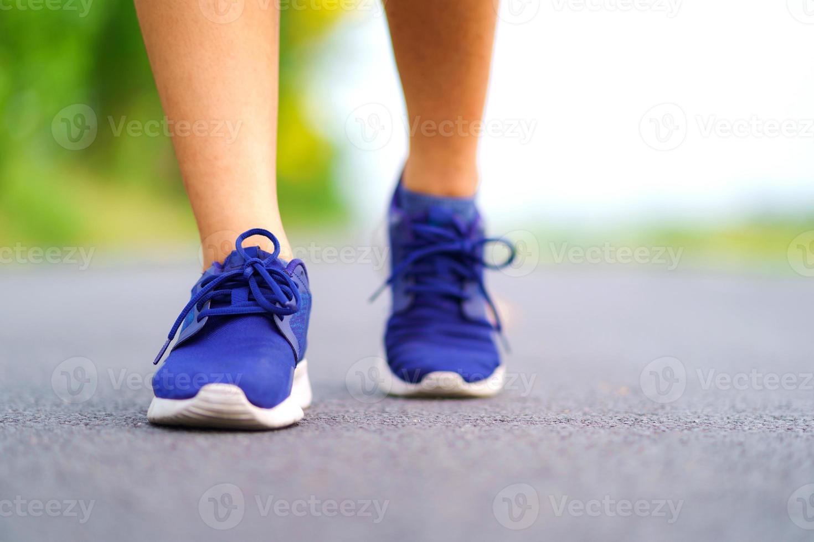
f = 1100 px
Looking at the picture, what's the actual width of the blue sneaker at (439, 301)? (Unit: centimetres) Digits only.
7.7
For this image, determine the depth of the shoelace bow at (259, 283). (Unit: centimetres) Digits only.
71.1
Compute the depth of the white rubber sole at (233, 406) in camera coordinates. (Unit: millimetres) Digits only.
635
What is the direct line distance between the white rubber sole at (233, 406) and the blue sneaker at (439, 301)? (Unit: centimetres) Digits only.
26.4
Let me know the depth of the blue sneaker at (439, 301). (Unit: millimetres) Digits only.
861
